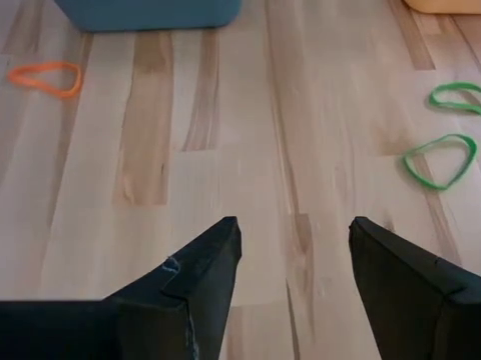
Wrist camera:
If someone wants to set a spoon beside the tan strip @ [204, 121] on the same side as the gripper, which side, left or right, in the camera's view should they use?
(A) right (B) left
(A) right
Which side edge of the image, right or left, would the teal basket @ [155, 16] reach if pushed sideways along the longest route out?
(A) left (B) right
(B) right
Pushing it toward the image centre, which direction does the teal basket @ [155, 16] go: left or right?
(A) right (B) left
(A) right
